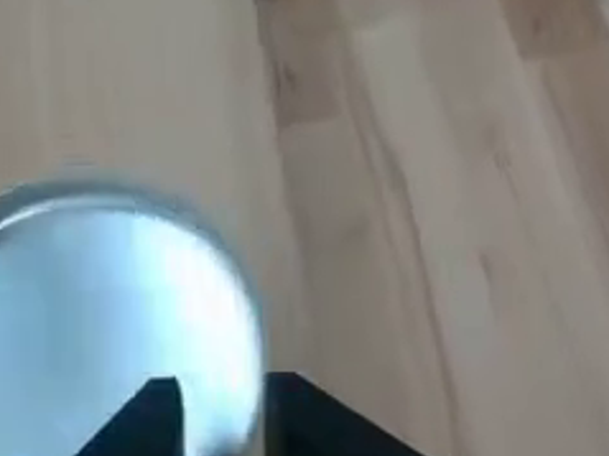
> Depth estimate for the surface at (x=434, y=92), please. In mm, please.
Depth: 416 millimeters.
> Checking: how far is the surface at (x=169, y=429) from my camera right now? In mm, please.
The surface at (x=169, y=429) sits about 86 millimeters away.
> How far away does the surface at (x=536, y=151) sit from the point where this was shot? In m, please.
Roughly 0.396 meters from the viewpoint.
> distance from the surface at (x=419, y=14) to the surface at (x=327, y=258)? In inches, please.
roughly 5.5 inches
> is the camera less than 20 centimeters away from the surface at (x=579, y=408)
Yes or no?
no
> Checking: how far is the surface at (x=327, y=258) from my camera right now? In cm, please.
Depth: 38.4 centimeters.
